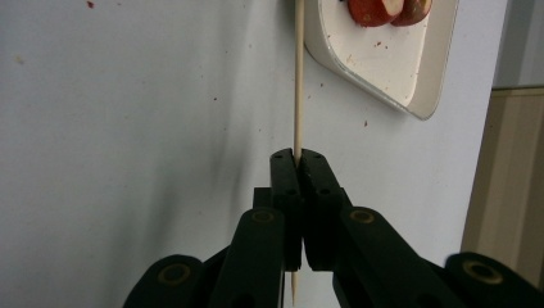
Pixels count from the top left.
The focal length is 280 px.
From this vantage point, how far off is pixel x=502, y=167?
Maybe 1253 mm.
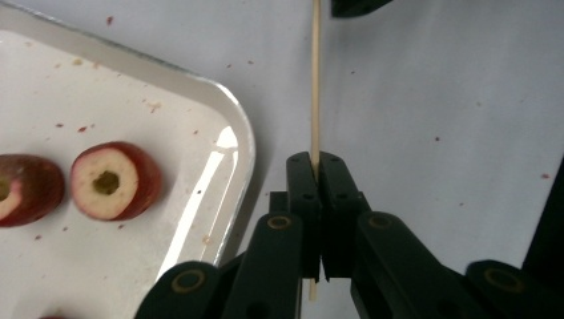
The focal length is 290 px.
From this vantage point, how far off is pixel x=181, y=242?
Maybe 125 mm.
